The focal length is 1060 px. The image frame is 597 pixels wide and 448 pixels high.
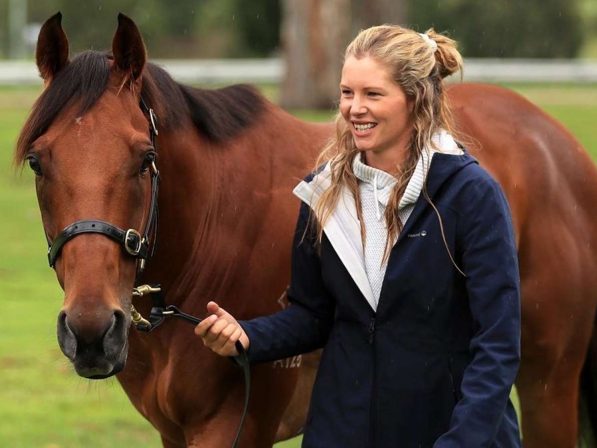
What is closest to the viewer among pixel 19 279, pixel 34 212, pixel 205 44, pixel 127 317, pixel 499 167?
pixel 127 317

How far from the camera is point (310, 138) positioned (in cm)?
418

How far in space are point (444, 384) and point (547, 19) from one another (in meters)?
34.5

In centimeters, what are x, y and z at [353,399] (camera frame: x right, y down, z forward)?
(16, 51, 306)

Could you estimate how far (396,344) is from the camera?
3.02 meters

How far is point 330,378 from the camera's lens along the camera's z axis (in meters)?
3.16

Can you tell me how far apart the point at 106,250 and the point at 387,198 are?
2.71 ft

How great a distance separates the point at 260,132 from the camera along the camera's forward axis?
153 inches

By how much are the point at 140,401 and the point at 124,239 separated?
950 mm

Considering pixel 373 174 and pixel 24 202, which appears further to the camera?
pixel 24 202

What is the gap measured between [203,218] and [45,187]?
0.72 meters

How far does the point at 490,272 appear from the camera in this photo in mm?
2887

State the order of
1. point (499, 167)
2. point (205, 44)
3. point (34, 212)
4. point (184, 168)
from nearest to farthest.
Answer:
point (184, 168) → point (499, 167) → point (34, 212) → point (205, 44)

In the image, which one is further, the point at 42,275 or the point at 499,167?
the point at 42,275

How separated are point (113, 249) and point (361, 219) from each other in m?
0.74

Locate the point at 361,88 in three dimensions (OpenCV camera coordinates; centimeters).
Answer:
(18, -39, 303)

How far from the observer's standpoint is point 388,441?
302 centimetres

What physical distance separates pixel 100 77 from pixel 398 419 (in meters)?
1.29

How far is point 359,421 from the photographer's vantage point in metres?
3.05

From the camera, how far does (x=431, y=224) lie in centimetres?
298

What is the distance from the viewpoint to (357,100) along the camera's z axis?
303 centimetres

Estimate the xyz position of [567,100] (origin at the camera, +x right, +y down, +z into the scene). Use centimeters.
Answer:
(644, -296, 2539)

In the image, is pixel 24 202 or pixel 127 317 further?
pixel 24 202
